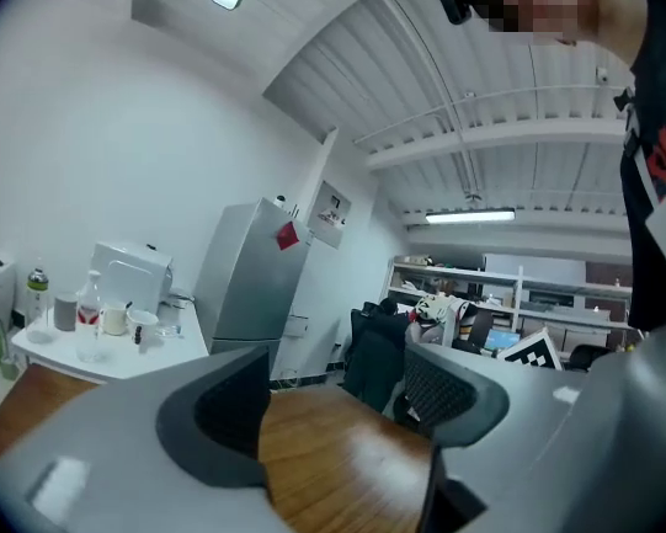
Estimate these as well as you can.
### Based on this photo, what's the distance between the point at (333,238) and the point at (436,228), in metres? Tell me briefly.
Around 2.53m, point to point.

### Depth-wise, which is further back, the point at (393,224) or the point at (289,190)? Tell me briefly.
Probably the point at (393,224).

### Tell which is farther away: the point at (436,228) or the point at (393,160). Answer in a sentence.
The point at (436,228) is further away.

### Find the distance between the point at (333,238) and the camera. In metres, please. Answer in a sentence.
The camera is 2.03m from the point at (333,238).

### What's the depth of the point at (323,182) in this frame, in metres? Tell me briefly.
1.84m.

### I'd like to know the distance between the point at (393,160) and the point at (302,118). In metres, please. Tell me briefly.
Around 1.19m, point to point.

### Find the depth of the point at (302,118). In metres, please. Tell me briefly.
About 1.79m from the camera.

